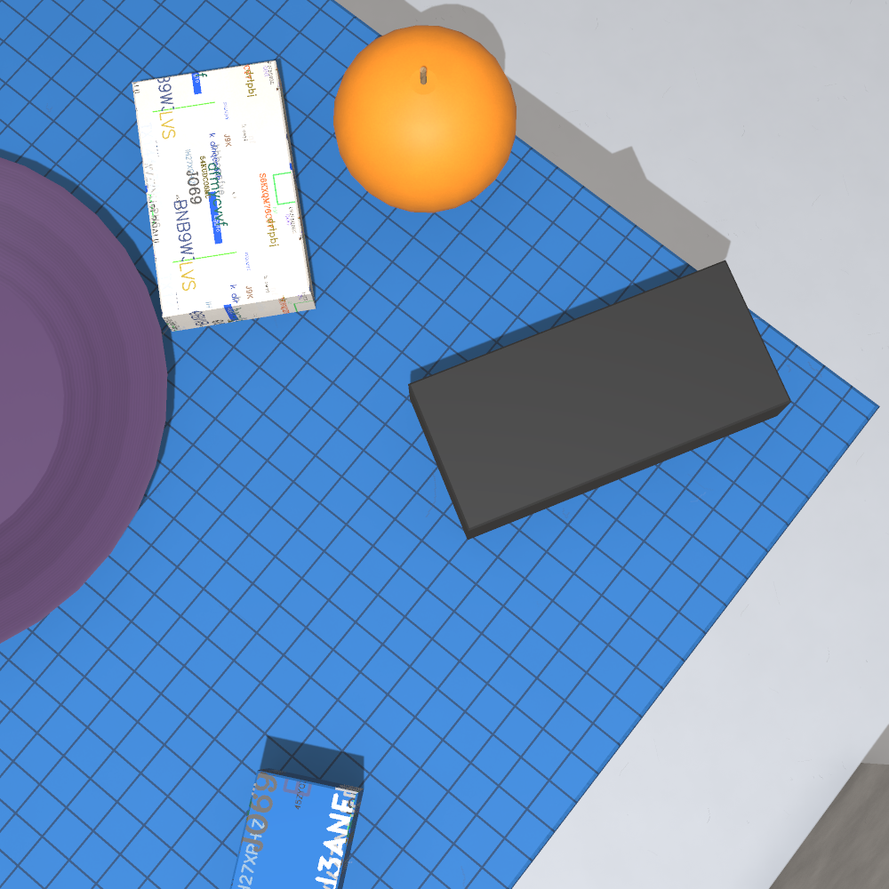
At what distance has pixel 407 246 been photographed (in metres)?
0.62

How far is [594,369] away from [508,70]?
104.3cm

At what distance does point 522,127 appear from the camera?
153.8 cm

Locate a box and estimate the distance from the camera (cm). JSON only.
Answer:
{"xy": [222, 196], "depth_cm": 60.2}

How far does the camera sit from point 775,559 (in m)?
1.44

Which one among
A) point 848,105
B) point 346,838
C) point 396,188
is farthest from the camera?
point 848,105

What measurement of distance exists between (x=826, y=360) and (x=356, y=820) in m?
1.04

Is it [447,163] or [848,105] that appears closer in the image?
[447,163]

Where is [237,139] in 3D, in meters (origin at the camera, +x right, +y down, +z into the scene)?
(-0.089, -0.131, 0.608)

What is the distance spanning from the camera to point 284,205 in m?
0.60

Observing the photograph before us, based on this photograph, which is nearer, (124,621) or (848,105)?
(124,621)

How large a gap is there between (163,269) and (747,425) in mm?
255

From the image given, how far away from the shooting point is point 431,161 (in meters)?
0.57

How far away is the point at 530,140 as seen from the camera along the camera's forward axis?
5.036ft

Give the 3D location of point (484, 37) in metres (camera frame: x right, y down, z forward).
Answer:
(0.044, -0.449, 1.560)

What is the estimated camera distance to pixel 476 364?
581mm

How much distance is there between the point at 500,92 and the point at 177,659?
0.878ft

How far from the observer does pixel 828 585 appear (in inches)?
56.52
